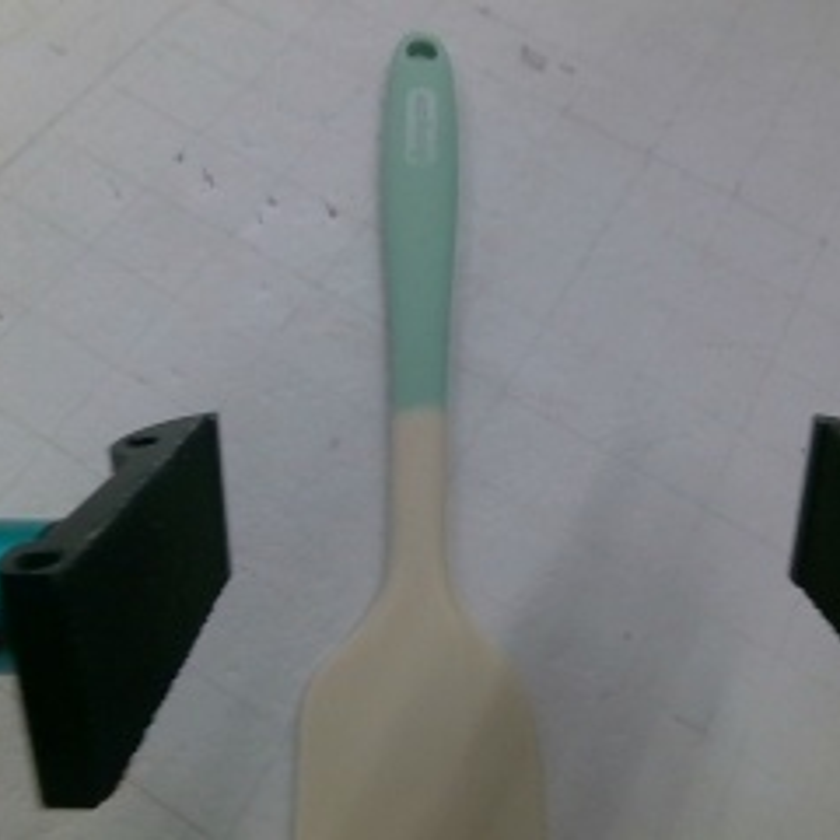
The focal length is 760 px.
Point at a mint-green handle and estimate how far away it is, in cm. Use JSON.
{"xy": [418, 113], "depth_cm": 19.1}
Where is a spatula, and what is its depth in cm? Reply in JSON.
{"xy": [418, 754], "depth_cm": 13.4}
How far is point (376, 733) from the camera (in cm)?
13.4
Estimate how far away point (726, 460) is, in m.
0.16
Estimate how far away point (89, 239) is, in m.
0.17
